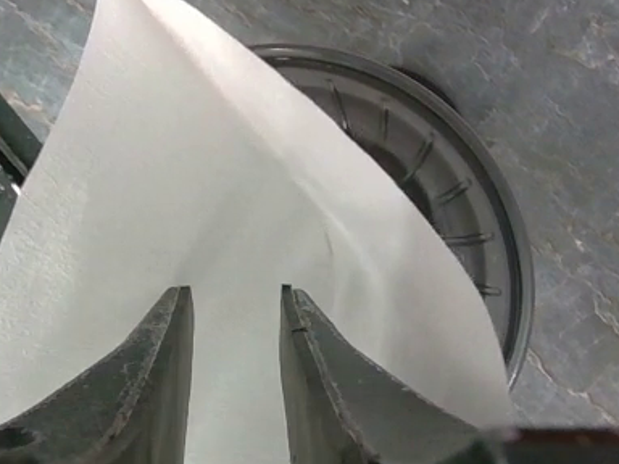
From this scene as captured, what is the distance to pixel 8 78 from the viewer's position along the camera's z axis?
377 mm

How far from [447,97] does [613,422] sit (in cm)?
18.3

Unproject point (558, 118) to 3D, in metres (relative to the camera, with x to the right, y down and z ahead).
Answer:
(0.114, -0.053, 0.333)

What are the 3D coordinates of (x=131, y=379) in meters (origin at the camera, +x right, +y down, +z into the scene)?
(-0.024, 0.020, 0.092)

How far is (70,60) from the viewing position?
36.8cm

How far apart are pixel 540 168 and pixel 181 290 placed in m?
0.244

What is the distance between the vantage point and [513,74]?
0.331 metres

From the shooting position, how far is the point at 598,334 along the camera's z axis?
35.3 centimetres

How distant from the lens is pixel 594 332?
35.3 cm

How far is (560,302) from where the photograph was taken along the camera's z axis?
1.157 ft

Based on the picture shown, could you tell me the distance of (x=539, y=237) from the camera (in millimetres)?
348

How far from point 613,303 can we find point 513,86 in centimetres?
11.5

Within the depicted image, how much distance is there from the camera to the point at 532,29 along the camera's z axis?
32.5 centimetres

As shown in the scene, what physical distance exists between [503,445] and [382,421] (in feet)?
0.151
